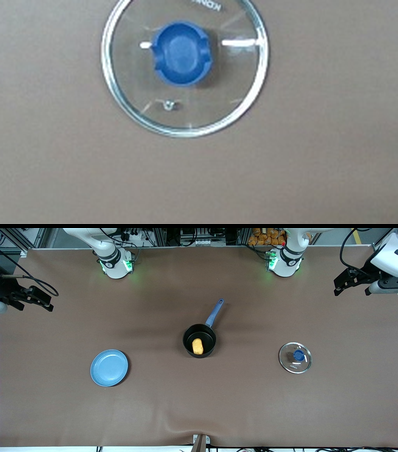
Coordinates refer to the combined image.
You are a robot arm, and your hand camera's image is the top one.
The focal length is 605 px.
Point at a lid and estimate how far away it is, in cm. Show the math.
Position in the image: (184, 55)
Endpoints: (101, 53), (268, 53)
Apparent size = 268 − 101 = 167 px
Actual size ≈ 17.5 cm
Distance = focal length × actual size / apparent size = 605 × 17.5 / 167 = 63.4 cm
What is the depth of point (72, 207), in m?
0.667
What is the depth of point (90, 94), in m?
0.647
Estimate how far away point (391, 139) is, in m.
0.635
